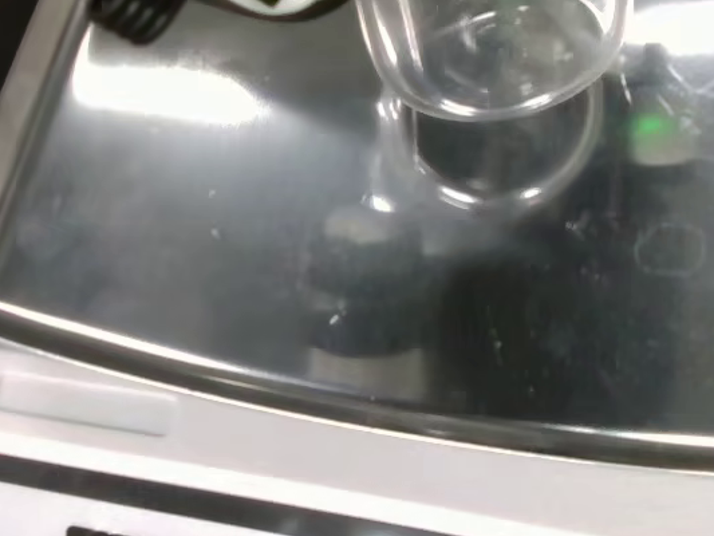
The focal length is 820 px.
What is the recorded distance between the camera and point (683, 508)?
0.15 metres

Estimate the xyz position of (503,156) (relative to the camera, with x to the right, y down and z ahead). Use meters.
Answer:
(0.030, -0.023, 0.169)

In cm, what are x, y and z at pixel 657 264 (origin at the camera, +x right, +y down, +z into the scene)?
(5.7, -0.1, 15.6)

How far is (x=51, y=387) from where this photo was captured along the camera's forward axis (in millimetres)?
185

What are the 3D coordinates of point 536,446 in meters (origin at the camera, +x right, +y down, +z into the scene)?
(0.032, 0.032, 0.146)

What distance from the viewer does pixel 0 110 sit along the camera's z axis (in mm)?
189

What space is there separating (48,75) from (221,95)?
0.04 metres

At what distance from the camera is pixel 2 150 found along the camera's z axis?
0.607ft

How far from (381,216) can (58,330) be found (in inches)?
2.75

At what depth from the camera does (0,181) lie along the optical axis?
0.18m

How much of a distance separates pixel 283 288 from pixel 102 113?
0.201 feet

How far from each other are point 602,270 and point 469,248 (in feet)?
0.08

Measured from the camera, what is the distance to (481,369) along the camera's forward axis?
0.499ft

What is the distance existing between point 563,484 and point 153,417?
0.285 ft

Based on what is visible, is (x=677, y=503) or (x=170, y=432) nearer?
(x=677, y=503)

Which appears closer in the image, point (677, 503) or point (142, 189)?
point (677, 503)

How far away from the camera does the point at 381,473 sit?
0.16 metres

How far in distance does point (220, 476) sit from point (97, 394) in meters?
0.04

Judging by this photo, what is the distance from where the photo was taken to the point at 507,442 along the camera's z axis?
14.6 centimetres

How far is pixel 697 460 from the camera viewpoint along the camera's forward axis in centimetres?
14.2
